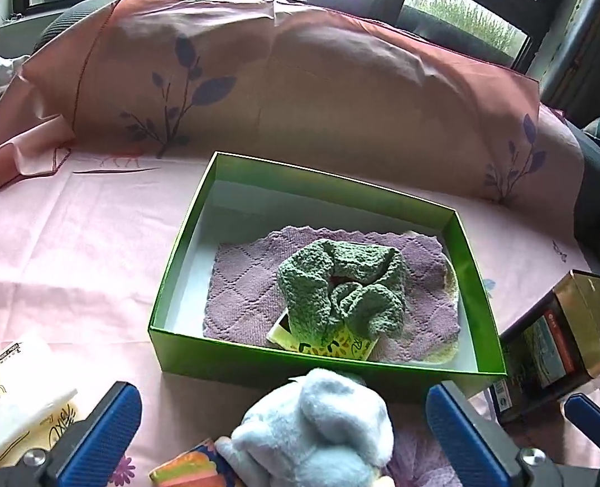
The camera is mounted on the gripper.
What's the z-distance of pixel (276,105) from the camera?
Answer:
The camera is 18.3 inches from pixel (276,105).
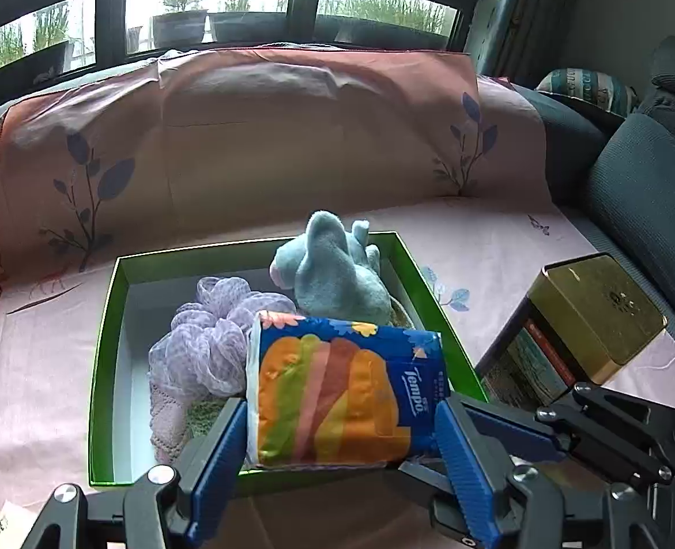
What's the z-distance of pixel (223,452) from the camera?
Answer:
The camera is 3.3 inches from pixel (223,452).
